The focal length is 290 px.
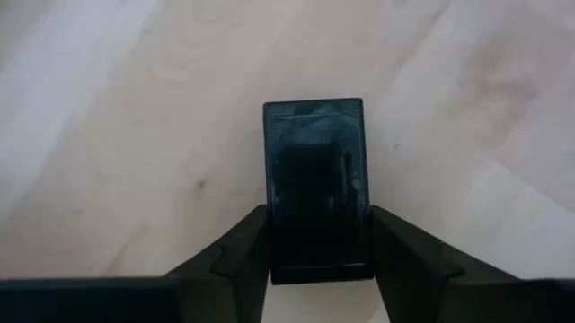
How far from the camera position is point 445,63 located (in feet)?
0.365

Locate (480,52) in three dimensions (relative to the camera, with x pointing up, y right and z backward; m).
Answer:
(0.043, 0.073, -0.110)

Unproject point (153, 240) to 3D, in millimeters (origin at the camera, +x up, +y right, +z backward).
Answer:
(-31, -56, -118)

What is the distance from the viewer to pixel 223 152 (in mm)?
117

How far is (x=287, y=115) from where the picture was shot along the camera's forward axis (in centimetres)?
9.9

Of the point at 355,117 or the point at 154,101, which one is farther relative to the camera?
the point at 154,101

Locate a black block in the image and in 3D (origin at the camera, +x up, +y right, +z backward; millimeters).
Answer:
[314, 180], at (-5, 8, -96)

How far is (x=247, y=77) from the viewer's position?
11.8 cm

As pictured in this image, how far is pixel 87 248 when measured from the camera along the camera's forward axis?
12.0 centimetres

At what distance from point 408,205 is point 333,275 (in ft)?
0.131

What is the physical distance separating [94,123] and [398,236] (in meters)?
0.126

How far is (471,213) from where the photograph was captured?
108mm

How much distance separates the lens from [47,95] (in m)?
0.125

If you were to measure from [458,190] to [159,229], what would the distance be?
118mm

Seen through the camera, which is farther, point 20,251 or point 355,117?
point 20,251

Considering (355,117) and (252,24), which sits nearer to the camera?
(355,117)

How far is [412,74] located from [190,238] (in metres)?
0.109

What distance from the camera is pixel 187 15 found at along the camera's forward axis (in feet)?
0.398
